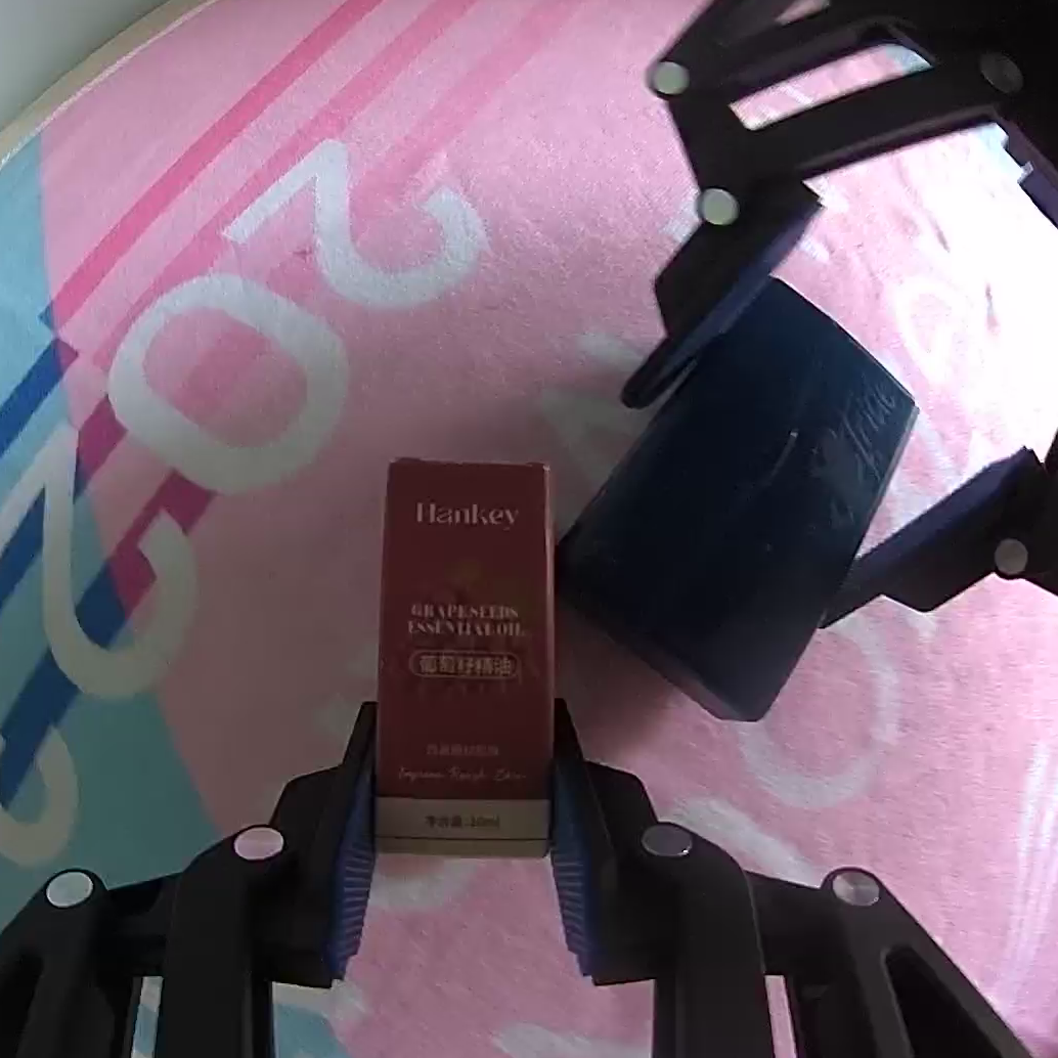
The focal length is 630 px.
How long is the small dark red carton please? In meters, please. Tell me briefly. Measured along its longest side, the small dark red carton is about 0.064 m.
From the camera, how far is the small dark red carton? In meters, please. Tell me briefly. The depth of the small dark red carton is 0.097 m.
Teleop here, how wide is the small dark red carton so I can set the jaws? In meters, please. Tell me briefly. The width of the small dark red carton is 0.028 m.
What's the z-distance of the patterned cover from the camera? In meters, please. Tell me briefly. From the viewpoint of this photo, the patterned cover is 0.127 m away.
